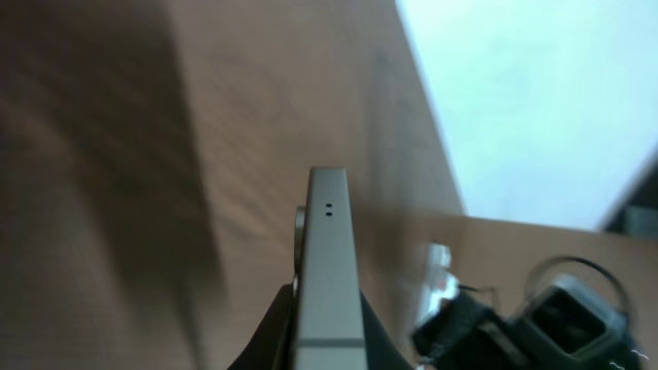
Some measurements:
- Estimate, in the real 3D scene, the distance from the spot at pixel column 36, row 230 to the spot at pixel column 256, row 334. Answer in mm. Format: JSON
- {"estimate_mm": 117}
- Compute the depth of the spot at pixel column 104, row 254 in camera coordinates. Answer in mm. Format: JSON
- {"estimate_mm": 152}
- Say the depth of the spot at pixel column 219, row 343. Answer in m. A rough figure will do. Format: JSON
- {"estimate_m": 0.22}
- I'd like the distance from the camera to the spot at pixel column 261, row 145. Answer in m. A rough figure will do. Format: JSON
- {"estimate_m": 0.24}
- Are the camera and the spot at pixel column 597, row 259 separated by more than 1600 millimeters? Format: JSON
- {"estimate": false}
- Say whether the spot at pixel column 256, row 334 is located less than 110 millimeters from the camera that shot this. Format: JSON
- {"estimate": true}
